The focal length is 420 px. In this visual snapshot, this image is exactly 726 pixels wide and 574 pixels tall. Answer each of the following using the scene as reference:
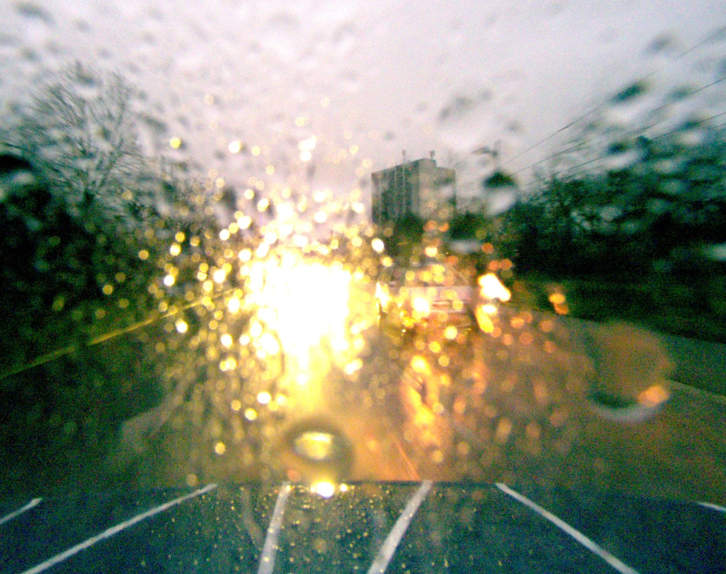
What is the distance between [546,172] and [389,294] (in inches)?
1138

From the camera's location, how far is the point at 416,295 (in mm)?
10030

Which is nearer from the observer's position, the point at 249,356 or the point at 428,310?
the point at 249,356

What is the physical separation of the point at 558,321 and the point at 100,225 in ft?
68.5

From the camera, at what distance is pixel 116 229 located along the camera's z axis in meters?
24.0

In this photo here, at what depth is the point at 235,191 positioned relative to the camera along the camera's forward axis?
110 feet

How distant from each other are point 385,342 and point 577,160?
7507 mm

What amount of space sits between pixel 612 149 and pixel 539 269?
48911mm

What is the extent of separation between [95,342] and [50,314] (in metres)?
4.18

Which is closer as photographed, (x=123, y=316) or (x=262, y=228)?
(x=123, y=316)

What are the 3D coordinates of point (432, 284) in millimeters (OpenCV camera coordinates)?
(1504, -63, 10026)

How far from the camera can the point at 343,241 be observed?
2401 inches

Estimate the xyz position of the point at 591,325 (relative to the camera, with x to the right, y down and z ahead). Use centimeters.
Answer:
(555, 94, 1172)

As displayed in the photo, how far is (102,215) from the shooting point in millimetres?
21919

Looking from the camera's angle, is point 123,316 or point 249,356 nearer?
point 249,356

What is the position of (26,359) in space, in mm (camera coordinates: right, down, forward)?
(-6083, 1333, 6641)

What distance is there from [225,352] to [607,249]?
177 ft

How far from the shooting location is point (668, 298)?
18.9 meters

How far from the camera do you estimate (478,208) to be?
4460cm

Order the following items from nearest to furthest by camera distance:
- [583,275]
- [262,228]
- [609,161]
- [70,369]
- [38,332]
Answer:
1. [70,369]
2. [38,332]
3. [609,161]
4. [583,275]
5. [262,228]

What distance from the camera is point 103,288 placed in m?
15.6

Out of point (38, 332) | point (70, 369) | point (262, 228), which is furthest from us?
point (262, 228)

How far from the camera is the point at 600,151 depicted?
41.4 feet
